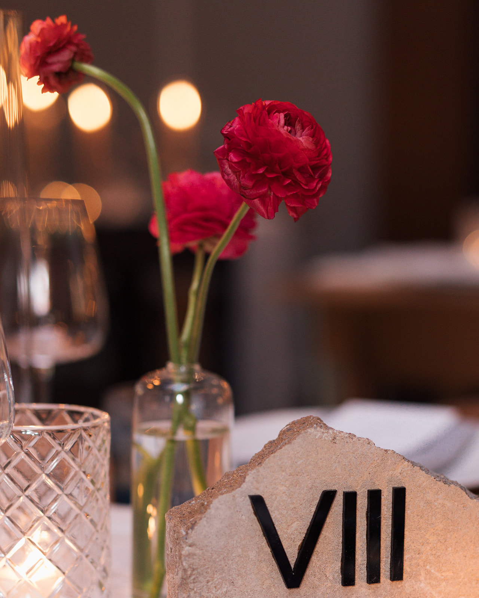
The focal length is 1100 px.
[request] length the letter i numeral at [349, 540] please
(in cm) A rough figure will do.
[reply] 4
[request] How long is the letter v numeral at [307, 542] in cm? A rough figure will do.
[reply] 5
[request] which is deeper the letter v numeral at [307, 542] or the curved flower stem at [155, 195]
[reply] curved flower stem
[request] Could you tell me the width of the blooming red ranunculus at [275, 158] in cm? A rough figure will do.
[reply] 6
